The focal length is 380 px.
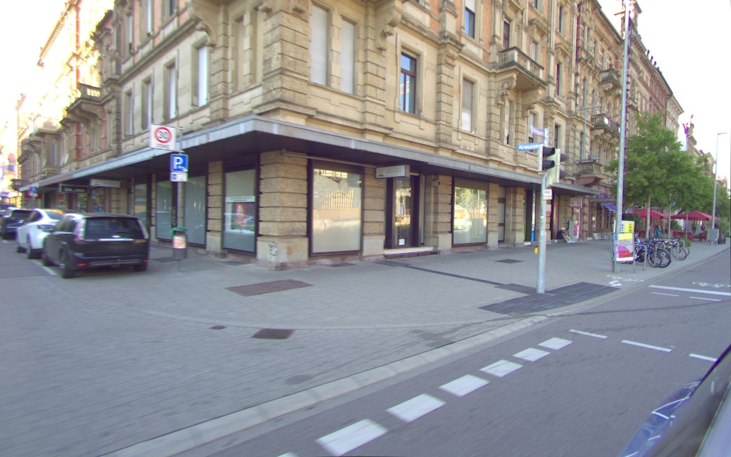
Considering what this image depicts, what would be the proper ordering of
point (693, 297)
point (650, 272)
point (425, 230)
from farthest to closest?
point (425, 230)
point (650, 272)
point (693, 297)

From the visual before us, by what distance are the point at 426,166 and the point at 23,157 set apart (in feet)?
187

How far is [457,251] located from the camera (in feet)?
51.2

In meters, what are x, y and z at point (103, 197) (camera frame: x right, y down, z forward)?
(-14.75, -1.44, 21.67)

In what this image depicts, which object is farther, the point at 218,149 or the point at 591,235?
the point at 591,235

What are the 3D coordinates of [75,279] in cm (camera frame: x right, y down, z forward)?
(-631, 118, 836)

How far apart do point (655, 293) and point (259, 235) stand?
9.72 metres

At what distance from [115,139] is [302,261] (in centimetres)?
1615

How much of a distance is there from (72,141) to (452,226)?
92.0ft

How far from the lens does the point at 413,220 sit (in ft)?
48.3

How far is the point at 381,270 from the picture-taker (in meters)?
10.0

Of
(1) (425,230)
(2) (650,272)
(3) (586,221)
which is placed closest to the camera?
(2) (650,272)

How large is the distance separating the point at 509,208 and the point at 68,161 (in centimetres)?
3135

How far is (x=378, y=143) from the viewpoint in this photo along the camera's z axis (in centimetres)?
1014

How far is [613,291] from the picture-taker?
8.59 metres

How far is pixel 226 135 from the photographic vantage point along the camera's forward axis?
850cm

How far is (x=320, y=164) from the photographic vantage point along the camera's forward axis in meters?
10.9

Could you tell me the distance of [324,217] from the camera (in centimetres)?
1106

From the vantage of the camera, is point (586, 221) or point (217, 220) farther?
point (586, 221)

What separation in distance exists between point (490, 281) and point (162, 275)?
7814 millimetres

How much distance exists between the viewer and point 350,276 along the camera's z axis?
9.23 meters

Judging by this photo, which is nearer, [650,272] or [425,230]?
[650,272]

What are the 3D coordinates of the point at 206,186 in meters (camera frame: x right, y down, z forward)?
(-5.27, -1.25, 12.89)
